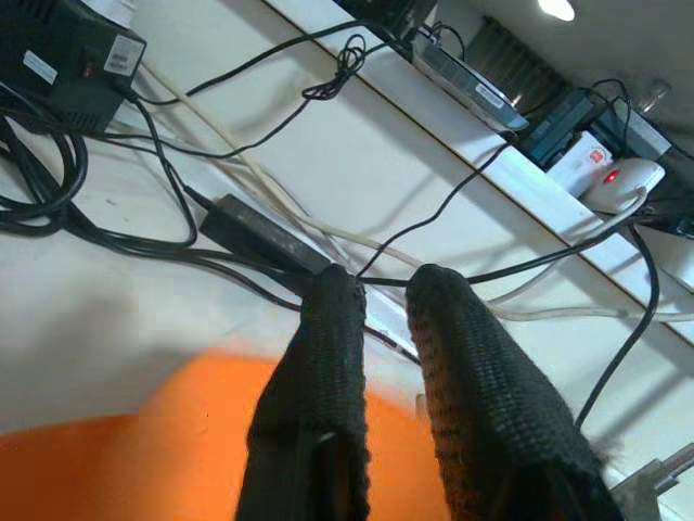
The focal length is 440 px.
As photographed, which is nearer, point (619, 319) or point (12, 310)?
point (12, 310)

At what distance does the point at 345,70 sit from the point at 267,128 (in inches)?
4.82

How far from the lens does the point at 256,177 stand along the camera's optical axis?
457 mm

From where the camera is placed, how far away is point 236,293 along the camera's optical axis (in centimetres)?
36.7

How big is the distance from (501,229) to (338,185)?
0.584ft

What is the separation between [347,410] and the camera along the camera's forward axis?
0.062 metres

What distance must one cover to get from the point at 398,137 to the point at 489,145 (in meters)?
0.091

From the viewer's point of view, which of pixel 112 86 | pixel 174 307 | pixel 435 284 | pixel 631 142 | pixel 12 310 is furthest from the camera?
pixel 631 142

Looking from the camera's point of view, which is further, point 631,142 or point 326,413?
point 631,142

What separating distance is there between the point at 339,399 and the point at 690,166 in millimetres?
551

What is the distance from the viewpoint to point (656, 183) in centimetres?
41.7

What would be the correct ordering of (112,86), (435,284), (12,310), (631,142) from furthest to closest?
(631,142) > (112,86) > (12,310) > (435,284)

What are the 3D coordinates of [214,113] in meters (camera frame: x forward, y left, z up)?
(0.468, 0.144, 0.166)

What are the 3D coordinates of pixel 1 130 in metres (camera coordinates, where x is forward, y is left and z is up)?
(0.287, 0.229, 0.091)

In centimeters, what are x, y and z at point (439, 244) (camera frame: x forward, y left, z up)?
(47.6, -9.9, 2.4)

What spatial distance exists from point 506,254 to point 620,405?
0.748 feet

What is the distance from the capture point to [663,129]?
1.517 feet

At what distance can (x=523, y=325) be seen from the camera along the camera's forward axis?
1.605 ft

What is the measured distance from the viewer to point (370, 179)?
1.529ft

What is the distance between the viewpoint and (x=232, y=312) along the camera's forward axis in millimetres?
347

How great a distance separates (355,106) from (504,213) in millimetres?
188

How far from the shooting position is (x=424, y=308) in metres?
0.086

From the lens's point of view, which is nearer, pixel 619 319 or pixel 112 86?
pixel 112 86
